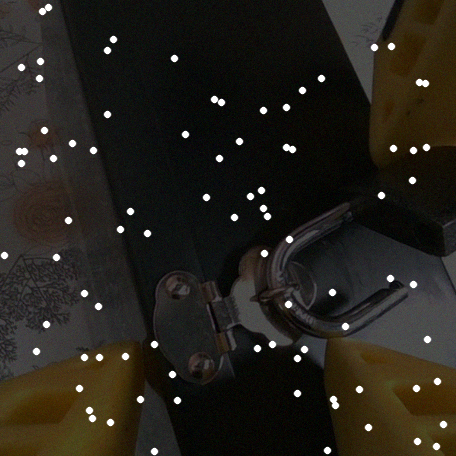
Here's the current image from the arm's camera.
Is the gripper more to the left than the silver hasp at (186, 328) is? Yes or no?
No.

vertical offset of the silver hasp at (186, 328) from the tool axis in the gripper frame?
Up by 1.2 centimeters.

